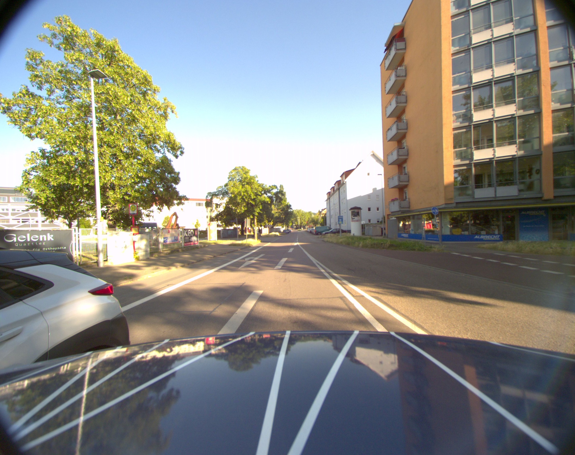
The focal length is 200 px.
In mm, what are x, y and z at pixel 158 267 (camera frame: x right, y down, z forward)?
(-6201, 1812, 9647)

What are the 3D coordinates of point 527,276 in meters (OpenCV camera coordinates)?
(8.09, 1.58, 6.82)

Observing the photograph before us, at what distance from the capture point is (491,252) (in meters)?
12.0

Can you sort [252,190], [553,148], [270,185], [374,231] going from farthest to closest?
1. [374,231]
2. [270,185]
3. [252,190]
4. [553,148]

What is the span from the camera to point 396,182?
21.7 meters

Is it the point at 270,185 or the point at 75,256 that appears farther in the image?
the point at 270,185

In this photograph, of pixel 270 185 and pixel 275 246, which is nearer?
pixel 275 246

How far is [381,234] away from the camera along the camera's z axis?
31725 mm

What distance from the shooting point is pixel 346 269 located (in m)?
8.36

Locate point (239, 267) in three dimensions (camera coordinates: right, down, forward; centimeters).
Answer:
(-232, 178, 948)

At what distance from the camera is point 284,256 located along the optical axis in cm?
1253

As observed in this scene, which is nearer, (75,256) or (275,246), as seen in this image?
(75,256)

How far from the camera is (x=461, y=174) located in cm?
1604

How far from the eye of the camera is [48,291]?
1515 mm

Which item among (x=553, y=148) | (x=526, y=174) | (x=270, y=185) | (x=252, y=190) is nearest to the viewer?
(x=553, y=148)

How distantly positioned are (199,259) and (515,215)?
22.2 m

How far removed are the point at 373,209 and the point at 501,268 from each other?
40920 mm

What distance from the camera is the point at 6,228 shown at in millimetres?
58162

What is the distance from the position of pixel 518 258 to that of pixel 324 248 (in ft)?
35.2

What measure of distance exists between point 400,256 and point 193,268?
1102 cm

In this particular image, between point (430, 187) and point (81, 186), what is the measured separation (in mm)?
26317

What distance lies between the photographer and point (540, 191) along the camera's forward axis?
1329 cm

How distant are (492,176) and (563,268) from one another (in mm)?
9439
